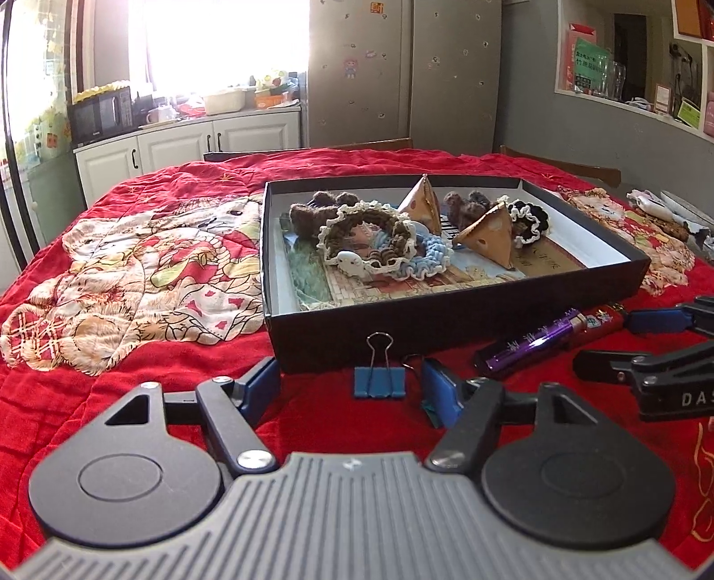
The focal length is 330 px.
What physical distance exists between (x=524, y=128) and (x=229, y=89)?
1.513m

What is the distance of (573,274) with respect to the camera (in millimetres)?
181

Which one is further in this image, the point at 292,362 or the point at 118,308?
the point at 118,308

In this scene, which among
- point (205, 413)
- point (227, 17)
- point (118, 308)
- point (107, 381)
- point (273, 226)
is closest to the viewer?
point (205, 413)

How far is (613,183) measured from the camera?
2.516 feet

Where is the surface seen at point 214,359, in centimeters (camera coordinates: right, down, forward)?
(-7.9, 4.3, 17.4)

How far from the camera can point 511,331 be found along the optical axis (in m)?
0.194

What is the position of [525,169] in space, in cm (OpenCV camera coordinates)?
(35.1, -23.3, 58.4)

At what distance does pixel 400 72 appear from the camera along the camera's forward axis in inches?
47.40

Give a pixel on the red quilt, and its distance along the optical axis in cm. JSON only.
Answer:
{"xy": [134, 366], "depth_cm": 16.4}

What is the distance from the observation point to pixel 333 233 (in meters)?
0.256

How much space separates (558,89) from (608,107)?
27.5 centimetres

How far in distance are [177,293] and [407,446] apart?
0.188 meters

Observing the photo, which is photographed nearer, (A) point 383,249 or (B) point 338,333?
(B) point 338,333

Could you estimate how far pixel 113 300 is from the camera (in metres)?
0.216

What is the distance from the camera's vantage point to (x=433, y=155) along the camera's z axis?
592 mm

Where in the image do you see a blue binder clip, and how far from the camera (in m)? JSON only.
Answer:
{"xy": [379, 379], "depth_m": 0.160}

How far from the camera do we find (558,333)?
0.172 metres

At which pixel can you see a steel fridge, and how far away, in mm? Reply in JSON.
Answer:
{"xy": [402, 67], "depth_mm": 1193}

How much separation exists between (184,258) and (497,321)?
25.6cm
